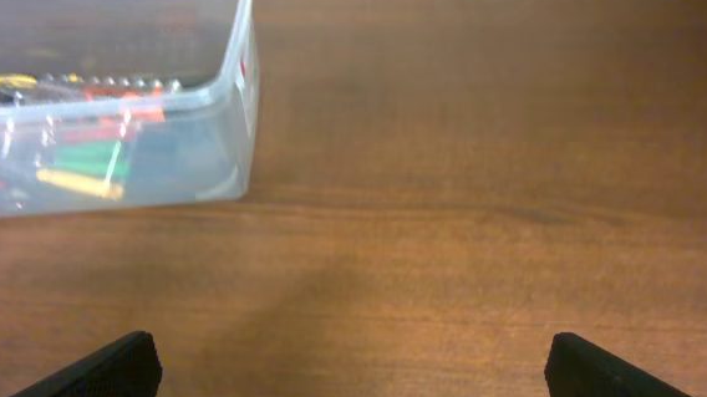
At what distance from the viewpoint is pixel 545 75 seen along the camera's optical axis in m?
0.389

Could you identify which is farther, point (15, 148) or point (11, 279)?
point (11, 279)

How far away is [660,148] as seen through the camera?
0.325m

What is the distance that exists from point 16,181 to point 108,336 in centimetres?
12.3

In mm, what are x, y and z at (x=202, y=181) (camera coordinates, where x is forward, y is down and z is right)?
(275, -12, -103)

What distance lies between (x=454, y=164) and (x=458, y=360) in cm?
15.0

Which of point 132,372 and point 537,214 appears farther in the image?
point 537,214

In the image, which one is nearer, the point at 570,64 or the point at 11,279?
the point at 11,279

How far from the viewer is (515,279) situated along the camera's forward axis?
0.253m

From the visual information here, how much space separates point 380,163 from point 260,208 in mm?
98

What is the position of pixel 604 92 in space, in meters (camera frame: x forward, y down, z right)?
(0.371, -0.097, 0.230)

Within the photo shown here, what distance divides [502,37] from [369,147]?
0.221 meters

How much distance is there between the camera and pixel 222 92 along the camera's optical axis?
21.5 cm

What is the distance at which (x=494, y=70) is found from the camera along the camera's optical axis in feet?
1.293

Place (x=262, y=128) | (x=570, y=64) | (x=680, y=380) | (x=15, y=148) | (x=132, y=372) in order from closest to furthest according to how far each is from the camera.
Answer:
(x=132, y=372) < (x=680, y=380) < (x=15, y=148) < (x=262, y=128) < (x=570, y=64)

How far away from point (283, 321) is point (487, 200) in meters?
0.165

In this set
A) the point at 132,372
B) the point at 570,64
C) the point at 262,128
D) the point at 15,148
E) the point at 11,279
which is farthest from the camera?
the point at 570,64

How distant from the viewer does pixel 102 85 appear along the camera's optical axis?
356mm

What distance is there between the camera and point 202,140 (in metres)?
0.241

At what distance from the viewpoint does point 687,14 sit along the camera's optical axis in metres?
0.458

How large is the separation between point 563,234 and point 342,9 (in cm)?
35.4

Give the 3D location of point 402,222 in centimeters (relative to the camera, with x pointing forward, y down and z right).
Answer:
(28.2, 1.7, 3.4)

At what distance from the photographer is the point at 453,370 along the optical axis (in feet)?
0.718
